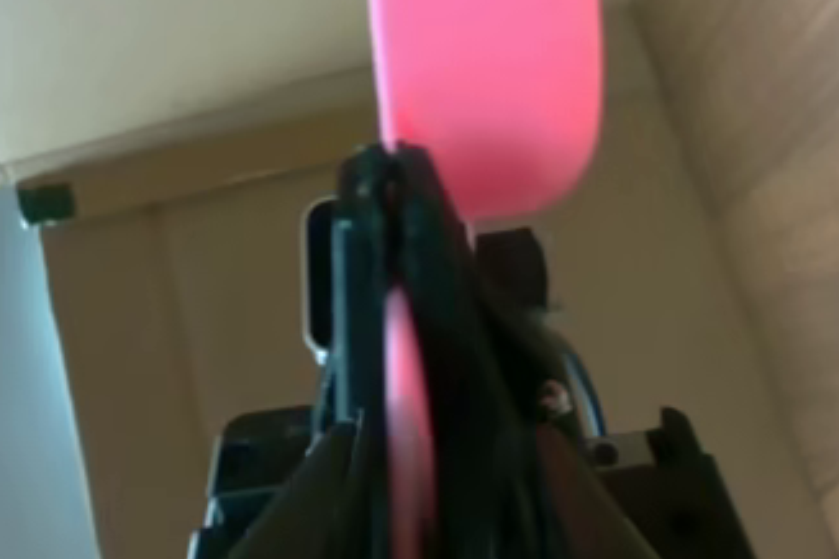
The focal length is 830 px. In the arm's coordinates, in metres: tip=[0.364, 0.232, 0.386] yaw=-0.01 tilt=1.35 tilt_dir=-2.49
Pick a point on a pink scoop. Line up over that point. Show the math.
Pink scoop: at (486, 19)
Spot straight below the gripper: (443, 463)
Gap right in the image ≈ -0.058 m, after correcting for the viewing angle (in raw pixels, the point is right of the landing spot)
Gap up in the image ≈ 0.002 m
Image right, in the arm's axes = (cos(yaw), sin(yaw)) = (cos(-0.01), sin(-0.01)) = (1.000, -0.010)
Image up, in the arm's axes = (-sin(yaw), cos(yaw)) = (0.010, 1.000)
Move = gap right × image right + gap up × image up = -0.058 × (1.000, -0.010) + 0.002 × (0.010, 1.000) = (-0.058, 0.003) m
New position = tip + move = (0.364, 0.232) + (-0.058, 0.003) = (0.306, 0.235) m
Distance to move = √((-0.058)² + 0.003²) = 0.058 m
Lined up already (within 0.02 m)? 0.058 ≥ 0.02, so no
